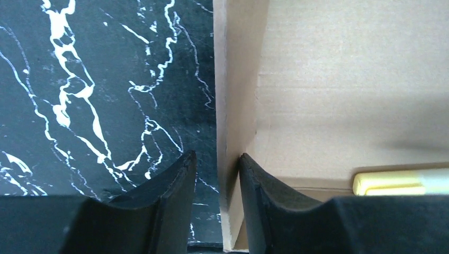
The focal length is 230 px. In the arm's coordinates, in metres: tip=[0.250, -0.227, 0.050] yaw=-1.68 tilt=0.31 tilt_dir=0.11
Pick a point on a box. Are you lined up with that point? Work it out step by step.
Box: pixel (332, 65)
Where the gripper would land: (216, 156)
Gap right in the picture ≈ 0.068 m
Gap up in the picture ≈ 0.054 m
Picture right, in the arm's axes = (cos(yaw), sin(yaw)) = (cos(-1.68), sin(-1.68)) = (-0.109, -0.994)
Picture up, in the arm's axes = (-sin(yaw), cos(yaw)) = (0.994, -0.109)
Move = gap right * picture right + gap up * picture up = 0.068 * (-0.109, -0.994) + 0.054 * (0.994, -0.109) = (0.046, -0.073) m
New position = tip + move = (0.250, -0.227) + (0.046, -0.073) = (0.296, -0.300) m
Length of the move = sqrt(0.046^2 + (-0.073)^2) = 0.086 m
Lined up (within 0.02 m)? 0.086 >= 0.02, so no
